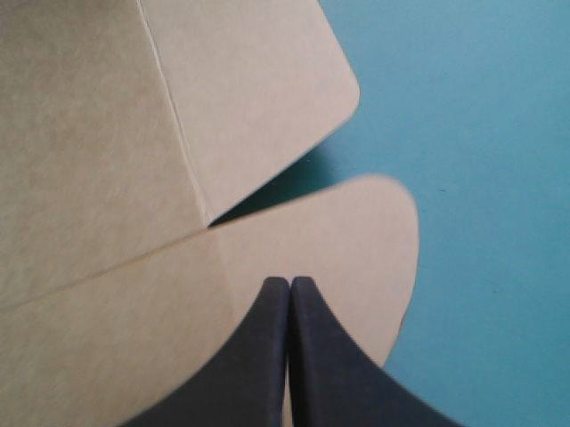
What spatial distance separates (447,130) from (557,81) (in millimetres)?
96

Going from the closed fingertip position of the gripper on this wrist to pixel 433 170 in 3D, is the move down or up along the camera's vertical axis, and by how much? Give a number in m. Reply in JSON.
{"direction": "up", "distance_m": 0.046}

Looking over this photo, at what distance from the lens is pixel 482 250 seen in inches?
10.05

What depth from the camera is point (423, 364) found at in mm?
226

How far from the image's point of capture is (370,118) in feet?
0.96

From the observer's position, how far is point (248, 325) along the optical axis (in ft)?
0.30

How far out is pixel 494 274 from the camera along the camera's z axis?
249mm

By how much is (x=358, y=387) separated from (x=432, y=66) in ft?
0.94

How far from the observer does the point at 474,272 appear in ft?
0.82

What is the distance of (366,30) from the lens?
0.33 meters

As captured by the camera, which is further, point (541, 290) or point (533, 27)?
point (533, 27)

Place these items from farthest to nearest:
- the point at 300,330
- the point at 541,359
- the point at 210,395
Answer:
1. the point at 541,359
2. the point at 300,330
3. the point at 210,395

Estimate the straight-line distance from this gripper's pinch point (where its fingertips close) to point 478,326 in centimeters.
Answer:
15.8

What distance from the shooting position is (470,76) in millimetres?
311

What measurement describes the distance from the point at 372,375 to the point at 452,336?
0.18 metres

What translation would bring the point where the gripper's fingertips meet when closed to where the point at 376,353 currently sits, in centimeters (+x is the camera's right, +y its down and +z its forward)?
(4.3, 4.6, 9.3)

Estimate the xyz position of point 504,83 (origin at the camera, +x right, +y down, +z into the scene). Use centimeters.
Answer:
(15.3, -7.6, 30.9)

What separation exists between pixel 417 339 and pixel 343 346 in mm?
166

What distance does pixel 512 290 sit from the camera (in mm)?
246

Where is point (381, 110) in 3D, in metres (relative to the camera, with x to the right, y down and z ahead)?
(0.065, -0.055, 0.295)

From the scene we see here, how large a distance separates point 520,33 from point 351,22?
126mm

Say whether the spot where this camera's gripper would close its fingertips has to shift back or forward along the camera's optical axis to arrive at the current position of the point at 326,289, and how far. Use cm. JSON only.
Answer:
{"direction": "forward", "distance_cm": 10.4}

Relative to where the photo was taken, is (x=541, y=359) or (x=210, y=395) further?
(x=541, y=359)

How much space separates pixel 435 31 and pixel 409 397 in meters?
0.32

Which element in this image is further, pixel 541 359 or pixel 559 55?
pixel 559 55

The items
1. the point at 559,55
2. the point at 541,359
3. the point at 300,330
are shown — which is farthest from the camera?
the point at 559,55

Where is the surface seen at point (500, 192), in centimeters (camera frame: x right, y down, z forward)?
(13.2, 0.0, 27.2)
